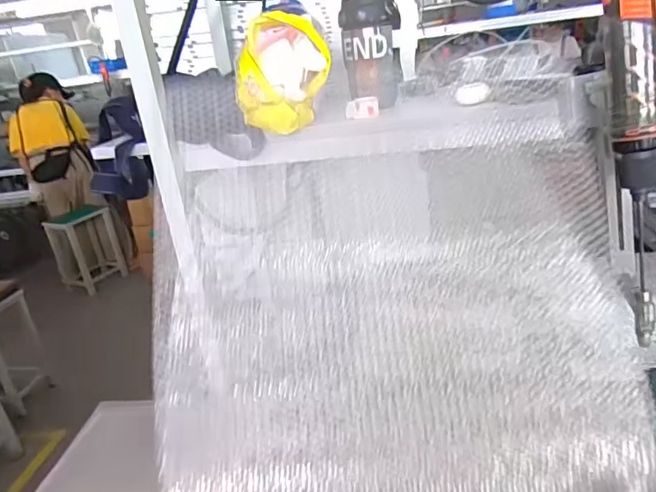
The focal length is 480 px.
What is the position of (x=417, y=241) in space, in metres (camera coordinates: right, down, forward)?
(0.157, -0.008, 0.845)

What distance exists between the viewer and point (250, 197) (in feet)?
3.02

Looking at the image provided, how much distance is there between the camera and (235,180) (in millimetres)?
929

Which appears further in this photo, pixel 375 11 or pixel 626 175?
pixel 375 11

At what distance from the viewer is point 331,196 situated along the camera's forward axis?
89.7 centimetres

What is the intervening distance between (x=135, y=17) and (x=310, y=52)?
0.22 m

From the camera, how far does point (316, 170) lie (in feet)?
2.98

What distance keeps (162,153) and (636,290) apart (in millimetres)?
578

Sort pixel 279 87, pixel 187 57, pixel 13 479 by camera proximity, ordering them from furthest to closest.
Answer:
1. pixel 13 479
2. pixel 187 57
3. pixel 279 87

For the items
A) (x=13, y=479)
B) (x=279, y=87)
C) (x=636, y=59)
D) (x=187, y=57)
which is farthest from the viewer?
(x=13, y=479)

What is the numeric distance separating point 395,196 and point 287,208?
204mm

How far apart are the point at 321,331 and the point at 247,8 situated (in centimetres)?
61.9

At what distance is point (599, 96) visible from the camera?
40.1cm

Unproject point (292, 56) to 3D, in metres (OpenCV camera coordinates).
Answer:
(-0.045, -0.239, 0.613)

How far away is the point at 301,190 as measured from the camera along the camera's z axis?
0.91 metres

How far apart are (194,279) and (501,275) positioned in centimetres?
49.6

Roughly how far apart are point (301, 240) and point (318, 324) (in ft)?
0.52

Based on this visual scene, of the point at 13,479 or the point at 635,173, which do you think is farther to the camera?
the point at 13,479

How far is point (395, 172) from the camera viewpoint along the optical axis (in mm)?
884

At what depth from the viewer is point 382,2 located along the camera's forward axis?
67.0 centimetres

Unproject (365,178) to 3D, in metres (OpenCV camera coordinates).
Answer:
(0.068, -0.124, 0.886)

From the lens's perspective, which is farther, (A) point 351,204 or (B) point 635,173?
(A) point 351,204

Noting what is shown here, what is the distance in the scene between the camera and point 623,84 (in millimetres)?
360
